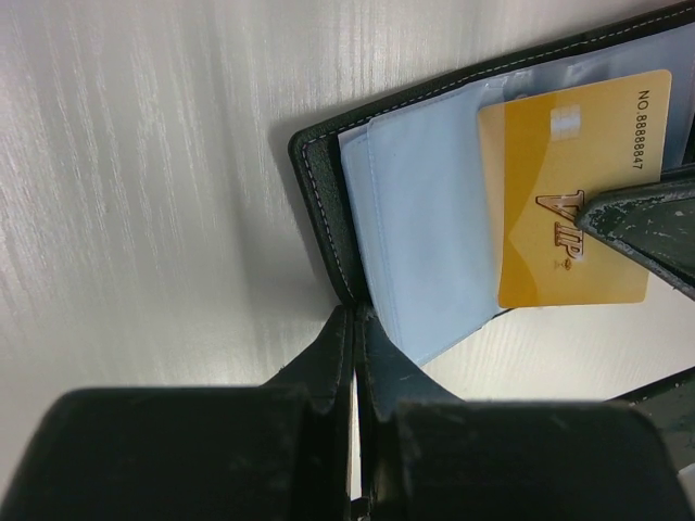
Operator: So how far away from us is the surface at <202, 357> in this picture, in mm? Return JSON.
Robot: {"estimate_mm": 137}
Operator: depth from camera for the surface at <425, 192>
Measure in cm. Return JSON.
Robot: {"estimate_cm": 13.3}
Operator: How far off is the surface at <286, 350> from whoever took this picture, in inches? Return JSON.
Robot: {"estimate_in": 5.9}
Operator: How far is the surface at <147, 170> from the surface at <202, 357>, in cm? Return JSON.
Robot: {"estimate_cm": 6.2}
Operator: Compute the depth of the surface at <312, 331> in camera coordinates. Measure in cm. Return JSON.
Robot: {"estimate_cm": 15.0}
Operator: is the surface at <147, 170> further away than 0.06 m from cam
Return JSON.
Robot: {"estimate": true}
